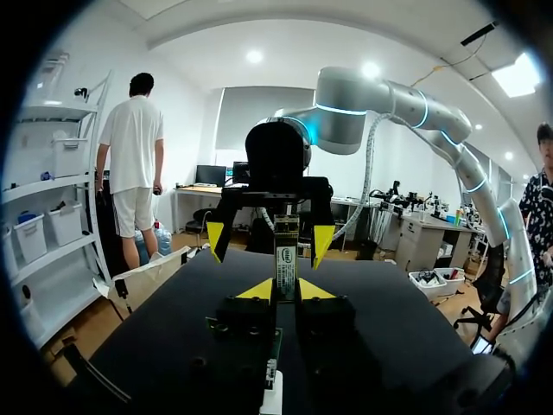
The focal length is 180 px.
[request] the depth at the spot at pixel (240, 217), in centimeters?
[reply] 303.3 cm
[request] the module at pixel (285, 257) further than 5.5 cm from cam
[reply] yes
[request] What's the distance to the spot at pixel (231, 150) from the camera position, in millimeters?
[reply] 2915 mm
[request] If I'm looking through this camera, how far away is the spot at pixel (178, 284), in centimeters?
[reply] 35.9 cm
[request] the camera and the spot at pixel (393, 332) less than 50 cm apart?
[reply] yes
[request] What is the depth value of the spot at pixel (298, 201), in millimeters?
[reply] 225 mm
